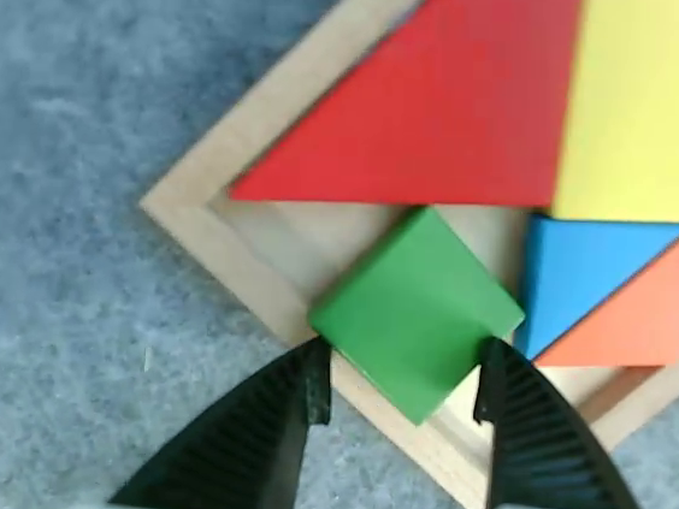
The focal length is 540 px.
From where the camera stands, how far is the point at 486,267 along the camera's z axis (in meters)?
0.124

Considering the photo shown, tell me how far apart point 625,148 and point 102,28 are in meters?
0.108

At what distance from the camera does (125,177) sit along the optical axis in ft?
0.391

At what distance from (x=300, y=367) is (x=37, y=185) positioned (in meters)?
0.067

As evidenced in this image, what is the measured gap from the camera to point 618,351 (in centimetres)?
12.3

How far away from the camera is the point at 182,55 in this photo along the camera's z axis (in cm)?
11.3

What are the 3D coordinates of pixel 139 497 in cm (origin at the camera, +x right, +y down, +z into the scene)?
(-2.8, 3.4, 7.9)

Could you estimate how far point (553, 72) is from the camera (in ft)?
0.344

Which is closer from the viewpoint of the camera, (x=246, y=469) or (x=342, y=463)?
(x=246, y=469)

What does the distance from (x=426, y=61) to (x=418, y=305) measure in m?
0.050

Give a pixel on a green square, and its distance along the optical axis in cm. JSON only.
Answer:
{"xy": [413, 313], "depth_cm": 11.7}

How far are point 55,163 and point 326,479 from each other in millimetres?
98

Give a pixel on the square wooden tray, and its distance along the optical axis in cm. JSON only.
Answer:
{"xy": [212, 222], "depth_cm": 11.4}

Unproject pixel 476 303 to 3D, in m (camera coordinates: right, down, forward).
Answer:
(0.030, 0.011, 0.117)

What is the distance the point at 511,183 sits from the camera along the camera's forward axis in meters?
0.111

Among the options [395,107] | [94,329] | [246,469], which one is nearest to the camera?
[246,469]

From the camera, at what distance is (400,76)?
4.13 inches

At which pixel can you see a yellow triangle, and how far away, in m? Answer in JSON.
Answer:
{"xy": [660, 98], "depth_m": 0.107}

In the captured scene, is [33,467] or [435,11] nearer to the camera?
[435,11]

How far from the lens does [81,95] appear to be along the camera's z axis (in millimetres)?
114

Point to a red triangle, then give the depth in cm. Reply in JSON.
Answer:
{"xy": [454, 98], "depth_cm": 10.6}
